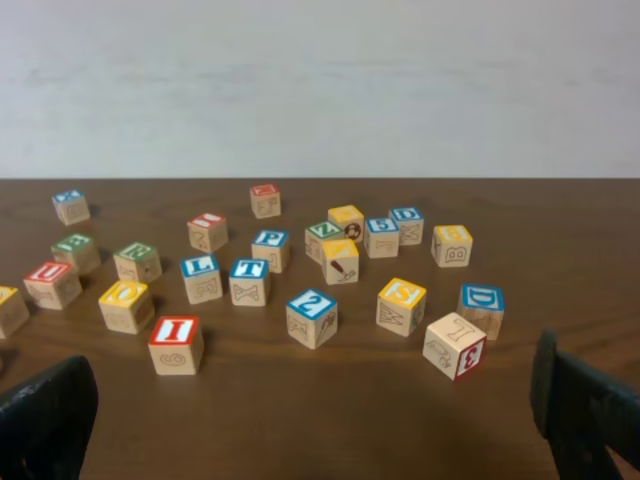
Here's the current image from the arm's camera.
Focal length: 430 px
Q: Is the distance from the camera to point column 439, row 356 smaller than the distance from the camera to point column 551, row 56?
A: Yes
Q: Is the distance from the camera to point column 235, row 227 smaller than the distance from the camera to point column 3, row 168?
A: Yes
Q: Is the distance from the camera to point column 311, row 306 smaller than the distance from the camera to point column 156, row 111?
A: Yes
